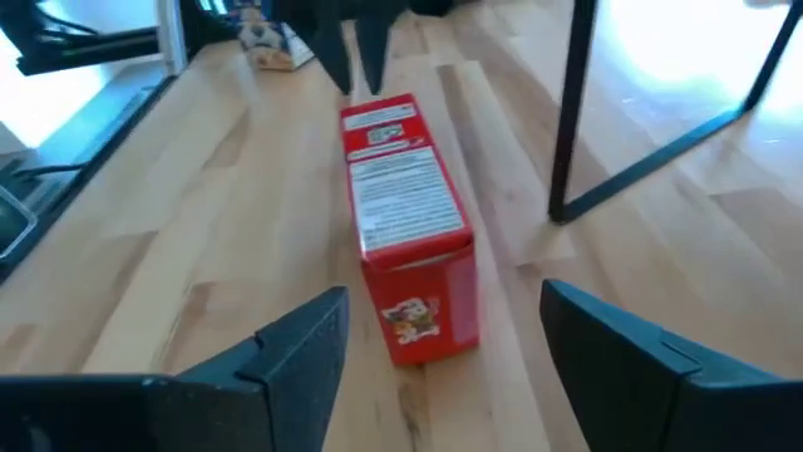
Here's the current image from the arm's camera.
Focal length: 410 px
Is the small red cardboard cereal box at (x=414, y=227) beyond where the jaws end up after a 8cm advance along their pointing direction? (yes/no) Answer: No.
